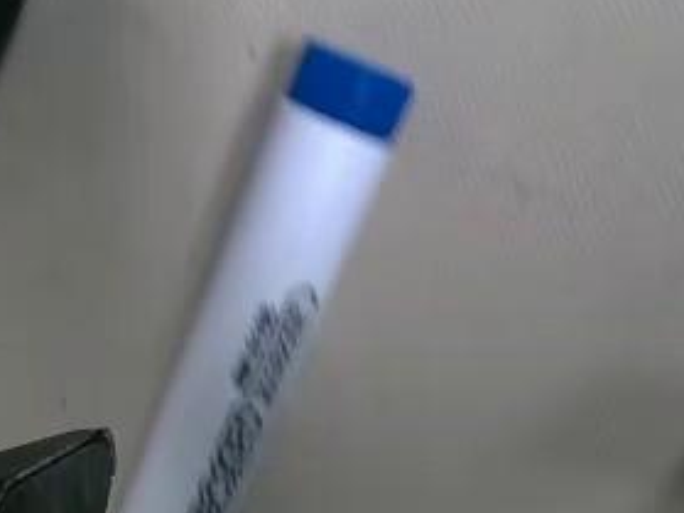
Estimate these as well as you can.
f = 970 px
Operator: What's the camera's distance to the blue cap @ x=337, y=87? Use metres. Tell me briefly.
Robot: From the viewpoint of this photo, the blue cap @ x=337, y=87 is 0.109 metres away.
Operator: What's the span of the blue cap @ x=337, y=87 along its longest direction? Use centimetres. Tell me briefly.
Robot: The actual length of the blue cap @ x=337, y=87 is close to 1.3 centimetres.
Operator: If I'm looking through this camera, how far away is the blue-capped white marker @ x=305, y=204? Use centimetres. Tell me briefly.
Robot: The distance from the camera to the blue-capped white marker @ x=305, y=204 is 11.3 centimetres.
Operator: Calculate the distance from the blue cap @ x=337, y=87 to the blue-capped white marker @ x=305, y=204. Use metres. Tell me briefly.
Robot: The distance separating the blue cap @ x=337, y=87 and the blue-capped white marker @ x=305, y=204 is roughly 0.014 metres.
